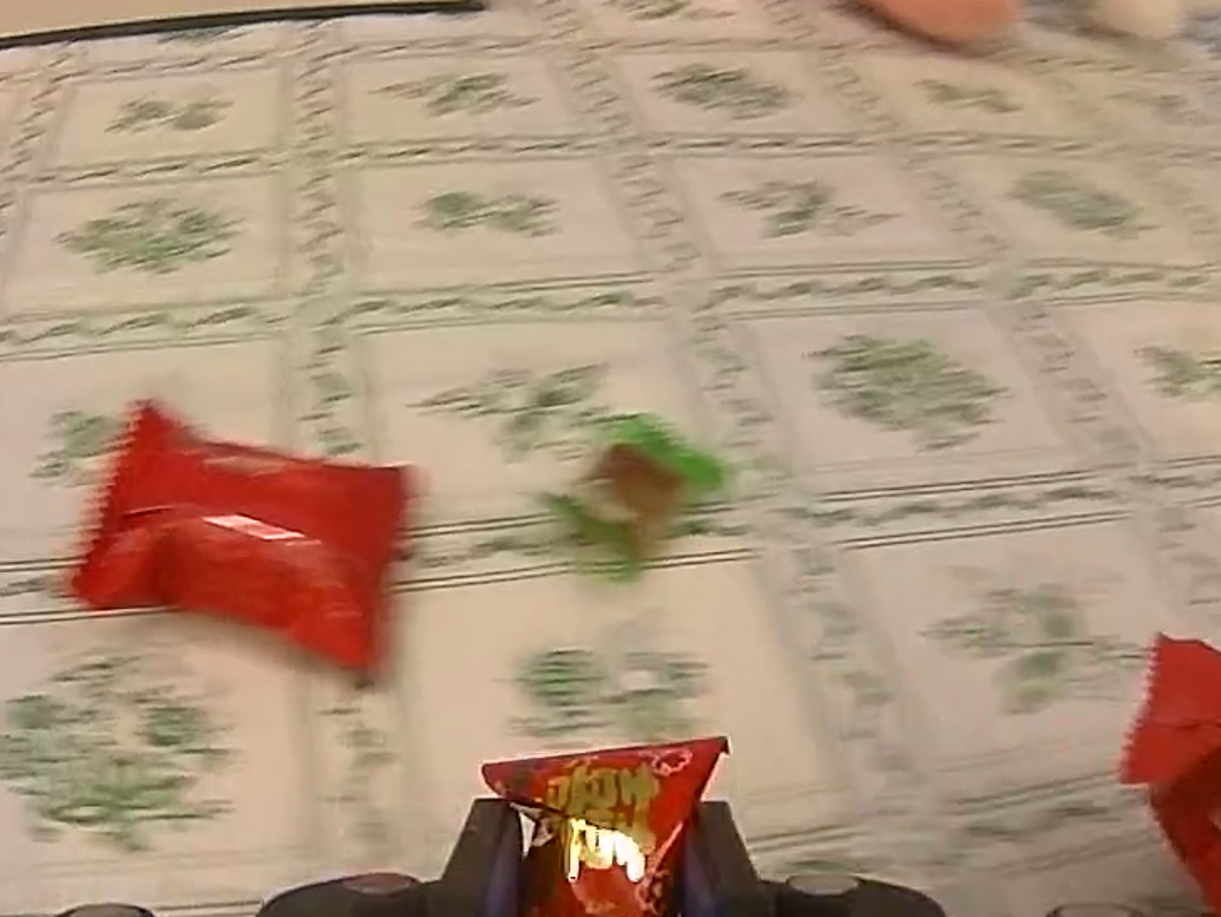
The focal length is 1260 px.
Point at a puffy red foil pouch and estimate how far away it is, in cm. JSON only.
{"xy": [281, 544], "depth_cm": 23.7}
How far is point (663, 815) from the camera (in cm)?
14.3
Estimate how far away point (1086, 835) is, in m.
0.233
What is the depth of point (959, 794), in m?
0.238
